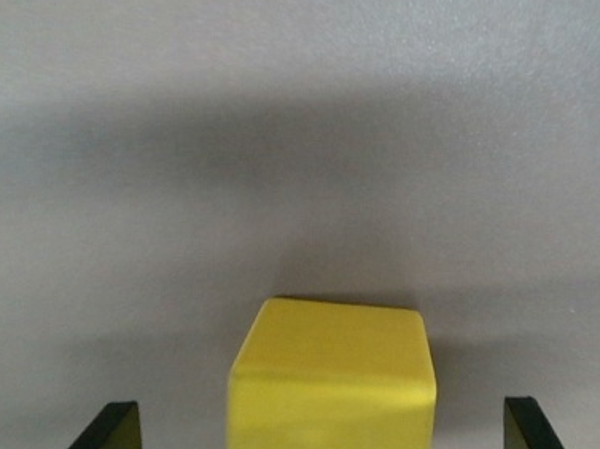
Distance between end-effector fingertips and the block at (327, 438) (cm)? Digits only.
2

